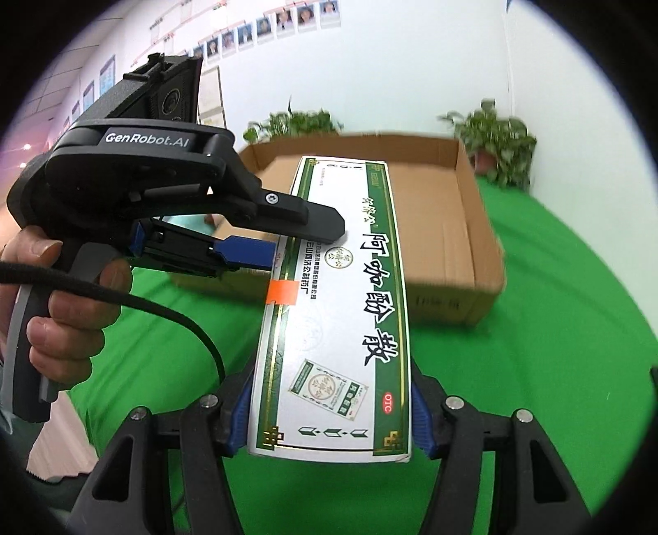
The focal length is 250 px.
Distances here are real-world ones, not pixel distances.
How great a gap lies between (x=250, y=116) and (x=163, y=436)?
154.8 centimetres

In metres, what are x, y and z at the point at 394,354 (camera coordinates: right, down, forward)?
(0.025, 0.027, 0.099)

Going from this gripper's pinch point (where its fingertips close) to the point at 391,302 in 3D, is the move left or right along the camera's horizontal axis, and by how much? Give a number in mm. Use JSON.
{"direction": "right", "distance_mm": 25}

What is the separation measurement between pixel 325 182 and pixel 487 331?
0.707 feet

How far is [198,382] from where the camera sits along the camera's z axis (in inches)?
8.22

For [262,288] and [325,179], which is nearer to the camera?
[325,179]

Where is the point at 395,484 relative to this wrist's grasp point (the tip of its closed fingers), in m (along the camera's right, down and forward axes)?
(0.043, 0.103, 0.008)

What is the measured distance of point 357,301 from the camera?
0.364 ft

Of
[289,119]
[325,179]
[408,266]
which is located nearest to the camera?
[325,179]

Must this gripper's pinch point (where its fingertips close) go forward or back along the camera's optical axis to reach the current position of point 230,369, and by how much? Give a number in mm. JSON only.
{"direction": "forward", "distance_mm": 93}

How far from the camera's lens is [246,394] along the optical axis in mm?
88

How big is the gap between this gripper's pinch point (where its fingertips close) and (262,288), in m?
0.160

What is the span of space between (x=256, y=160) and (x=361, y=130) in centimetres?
78.2

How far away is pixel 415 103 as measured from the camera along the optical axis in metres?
0.879

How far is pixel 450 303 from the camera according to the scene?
0.677ft

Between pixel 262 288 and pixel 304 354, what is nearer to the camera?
pixel 304 354

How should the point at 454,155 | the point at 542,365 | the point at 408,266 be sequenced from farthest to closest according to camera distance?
the point at 454,155
the point at 408,266
the point at 542,365

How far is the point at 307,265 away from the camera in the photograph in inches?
4.74

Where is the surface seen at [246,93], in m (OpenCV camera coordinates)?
(-0.482, -1.089, 1.061)

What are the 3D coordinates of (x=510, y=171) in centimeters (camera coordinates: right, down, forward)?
(64.6, -42.1, 68.9)

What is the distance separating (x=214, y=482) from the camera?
0.046 m

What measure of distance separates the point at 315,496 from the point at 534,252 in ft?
1.566

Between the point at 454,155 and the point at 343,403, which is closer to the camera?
the point at 343,403

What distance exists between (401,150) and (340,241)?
384 mm

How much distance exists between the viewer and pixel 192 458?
2.02 inches

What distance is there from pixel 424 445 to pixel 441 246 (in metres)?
0.276

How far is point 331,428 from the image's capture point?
0.087 meters
